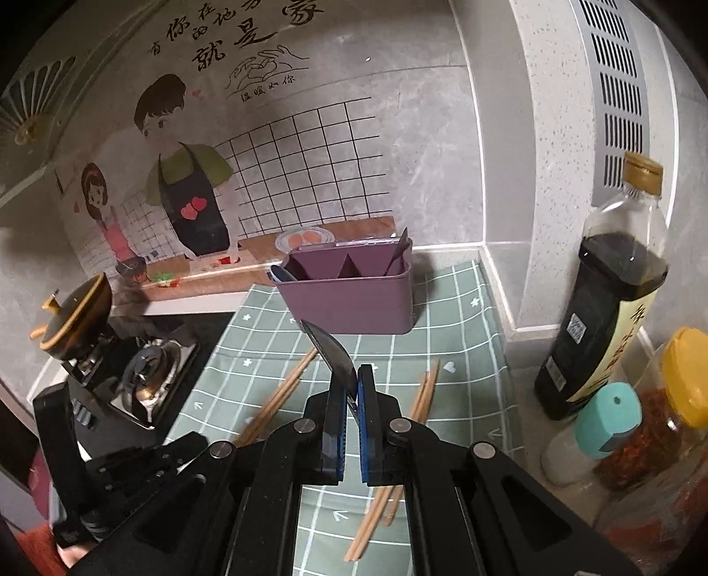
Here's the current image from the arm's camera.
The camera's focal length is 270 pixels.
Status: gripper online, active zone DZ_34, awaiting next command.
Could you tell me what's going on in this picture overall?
A black two-jawed gripper is holding a metal utensil over a kitchen counter covered with a patterned cloth, where some chopsticks and a divided holder sit. A gas stove with a pot is on the left, and bottles and seasoning jars stand on the right. The wall behind is decorated with cartoon figures and Chinese writing.
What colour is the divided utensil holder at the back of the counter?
Dull purple
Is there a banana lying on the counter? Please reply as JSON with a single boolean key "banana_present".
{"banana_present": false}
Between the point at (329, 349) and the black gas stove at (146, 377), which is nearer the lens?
The point at (329, 349)
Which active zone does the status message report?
DZ_34
